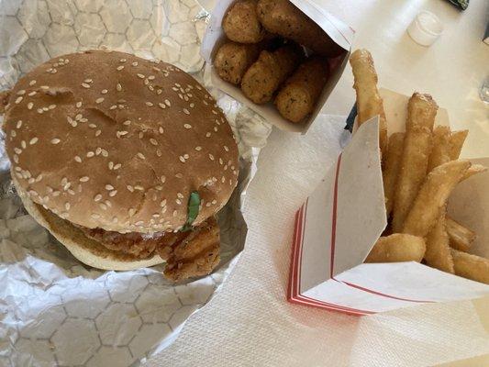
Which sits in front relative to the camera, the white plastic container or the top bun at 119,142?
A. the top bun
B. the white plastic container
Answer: A
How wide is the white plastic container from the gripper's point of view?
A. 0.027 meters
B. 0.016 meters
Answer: A
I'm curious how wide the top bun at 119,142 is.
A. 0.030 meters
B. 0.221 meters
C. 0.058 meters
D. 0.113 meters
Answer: D
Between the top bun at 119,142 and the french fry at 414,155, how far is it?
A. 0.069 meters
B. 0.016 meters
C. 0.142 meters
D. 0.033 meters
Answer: C
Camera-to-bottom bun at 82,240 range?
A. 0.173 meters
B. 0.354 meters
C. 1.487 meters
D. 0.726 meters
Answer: B
